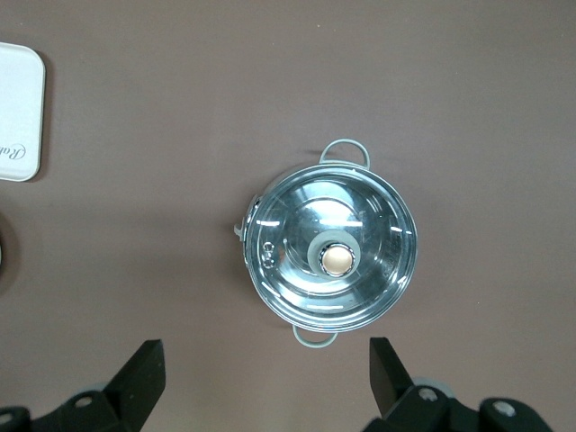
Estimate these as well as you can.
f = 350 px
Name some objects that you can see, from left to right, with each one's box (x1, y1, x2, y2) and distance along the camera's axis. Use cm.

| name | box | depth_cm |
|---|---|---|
| white plastic box | [0, 42, 45, 182] | 57.4 |
| silver pot with lid | [235, 140, 417, 347] | 42.7 |

